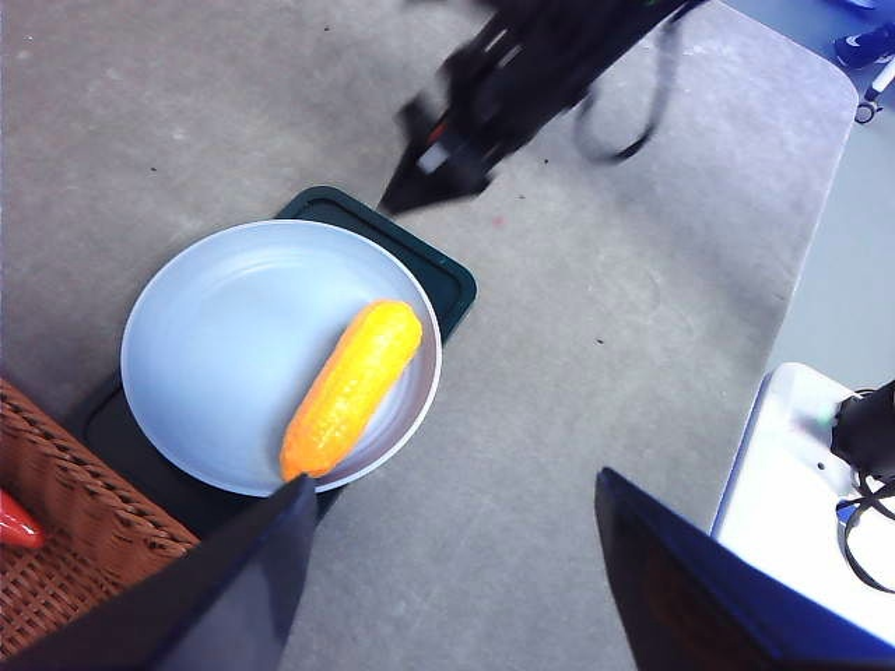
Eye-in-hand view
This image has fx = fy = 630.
Prompt: Would cropping away the right half of the photo leave the part of the plate located at 231,332 in it?
Response: yes

Prompt: If the photo were mistakenly rotated 180 degrees and then flipped top-to-bottom, which side of centre would the plate located at 231,332 be on, left or right?
Response: right

